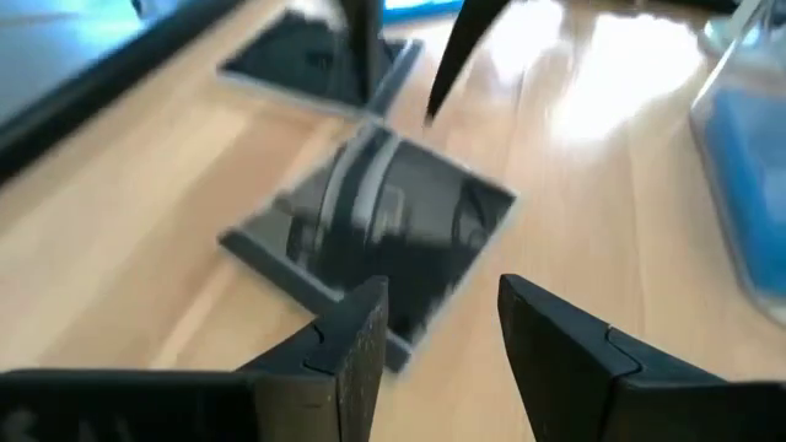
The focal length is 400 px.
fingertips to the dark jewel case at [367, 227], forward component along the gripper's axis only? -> 5.3 in
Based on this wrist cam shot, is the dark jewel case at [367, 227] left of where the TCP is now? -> Yep
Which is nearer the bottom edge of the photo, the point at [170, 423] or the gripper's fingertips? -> The point at [170, 423]
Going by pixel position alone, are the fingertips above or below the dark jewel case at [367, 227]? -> Below
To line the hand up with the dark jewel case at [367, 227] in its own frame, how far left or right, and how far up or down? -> 1.1 in left, then 1.2 in down
